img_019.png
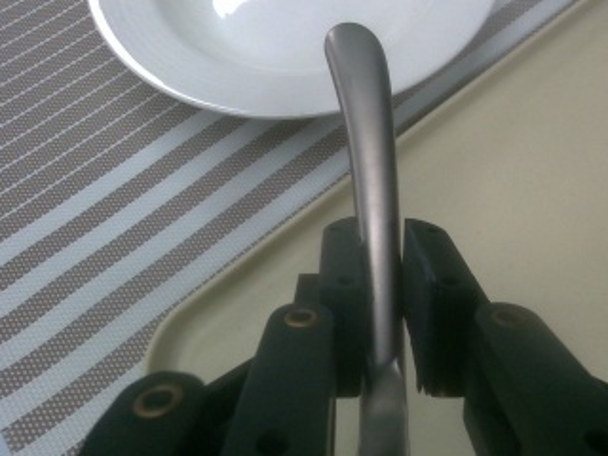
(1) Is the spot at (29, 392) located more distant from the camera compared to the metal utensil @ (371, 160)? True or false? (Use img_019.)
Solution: true
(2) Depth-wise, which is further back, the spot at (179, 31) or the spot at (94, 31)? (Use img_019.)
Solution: spot at (94, 31)
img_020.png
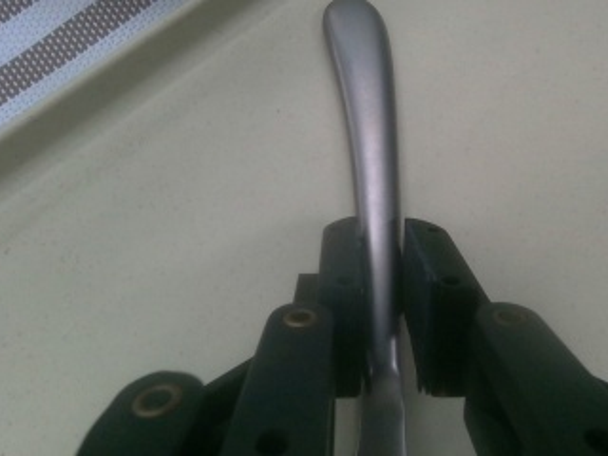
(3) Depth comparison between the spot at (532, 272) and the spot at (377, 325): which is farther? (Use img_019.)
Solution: spot at (532, 272)
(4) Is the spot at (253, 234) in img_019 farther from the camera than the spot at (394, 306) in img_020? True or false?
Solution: true
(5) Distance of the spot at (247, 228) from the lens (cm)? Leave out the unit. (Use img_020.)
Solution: 11.7
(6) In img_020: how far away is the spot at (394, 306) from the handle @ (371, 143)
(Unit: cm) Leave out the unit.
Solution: 4.0
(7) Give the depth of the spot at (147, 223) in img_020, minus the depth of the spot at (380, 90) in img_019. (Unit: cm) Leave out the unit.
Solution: 2.2
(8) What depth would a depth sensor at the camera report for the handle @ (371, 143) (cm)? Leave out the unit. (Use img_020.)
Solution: 10.0
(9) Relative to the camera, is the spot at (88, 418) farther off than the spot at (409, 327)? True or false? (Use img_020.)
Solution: true
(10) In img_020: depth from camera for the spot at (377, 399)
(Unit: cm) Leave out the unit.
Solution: 8.8
